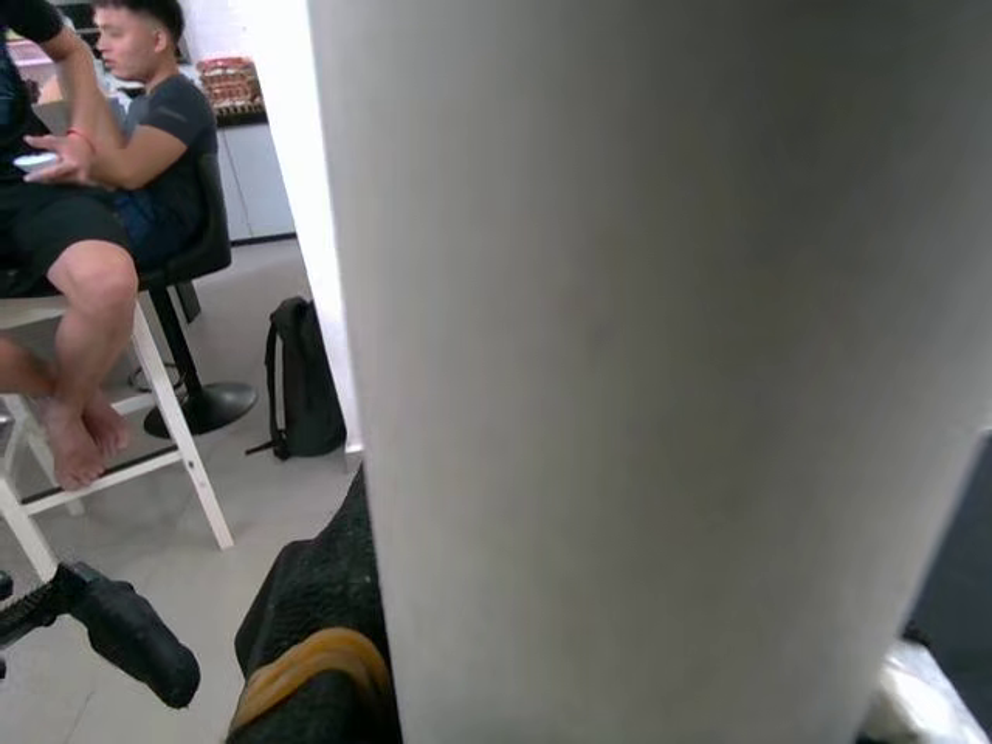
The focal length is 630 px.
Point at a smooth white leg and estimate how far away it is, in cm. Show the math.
Location: (143, 340)
Endpoints: (135, 320), (224, 547)
Apparent size = sqrt((224 - 135)**2 + (547 - 320)**2) = 244 px
Actual size ~ 43.5 cm
Depth = focal length * actual size / apparent size = 630 * 43.5 / 244 = 112.3 cm
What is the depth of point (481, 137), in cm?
4.2
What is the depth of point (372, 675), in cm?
6.5
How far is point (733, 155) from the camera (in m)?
0.04
